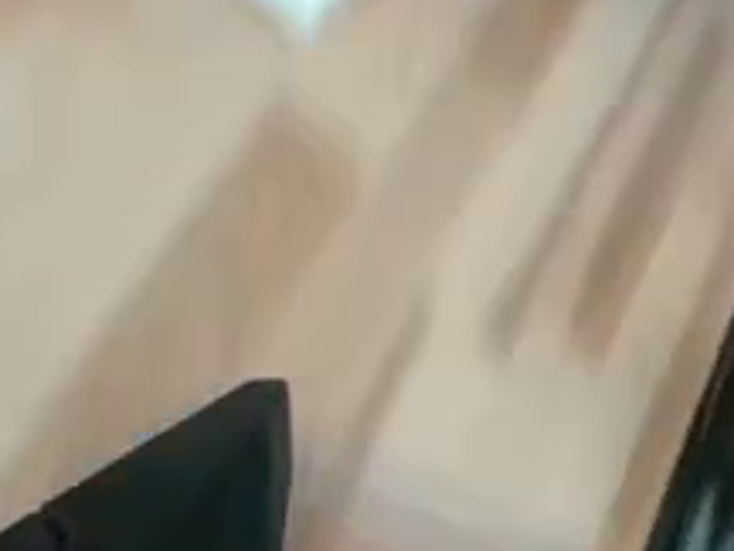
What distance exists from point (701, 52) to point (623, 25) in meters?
0.052

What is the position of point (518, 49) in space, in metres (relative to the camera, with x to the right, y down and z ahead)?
(0.067, -0.099, 0.476)

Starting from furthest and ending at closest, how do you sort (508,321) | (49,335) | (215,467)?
(508,321), (49,335), (215,467)

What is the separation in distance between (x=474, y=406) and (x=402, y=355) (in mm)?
37

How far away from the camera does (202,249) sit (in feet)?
1.277

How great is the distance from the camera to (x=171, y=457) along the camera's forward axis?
0.287 ft

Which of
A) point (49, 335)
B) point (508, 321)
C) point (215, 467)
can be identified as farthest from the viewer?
point (508, 321)

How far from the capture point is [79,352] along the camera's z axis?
0.363 m

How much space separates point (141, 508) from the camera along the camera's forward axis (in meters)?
0.078

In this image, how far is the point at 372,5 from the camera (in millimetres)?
444

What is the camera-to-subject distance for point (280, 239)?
404 mm

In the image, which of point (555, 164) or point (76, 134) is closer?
point (76, 134)

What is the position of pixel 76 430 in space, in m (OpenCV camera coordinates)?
(-0.090, 0.048, 0.358)

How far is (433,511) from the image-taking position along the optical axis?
0.412m

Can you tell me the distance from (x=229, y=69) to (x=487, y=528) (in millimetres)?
198

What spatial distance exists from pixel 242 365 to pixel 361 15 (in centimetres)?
15.0

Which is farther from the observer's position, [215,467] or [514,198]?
[514,198]

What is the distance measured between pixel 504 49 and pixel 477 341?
130mm

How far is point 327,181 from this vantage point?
0.418 meters

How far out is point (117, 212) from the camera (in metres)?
0.377

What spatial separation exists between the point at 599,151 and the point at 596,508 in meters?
0.157

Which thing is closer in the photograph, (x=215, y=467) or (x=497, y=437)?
(x=215, y=467)

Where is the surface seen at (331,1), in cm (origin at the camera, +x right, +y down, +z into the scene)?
(-1.3, -10.8, 43.5)
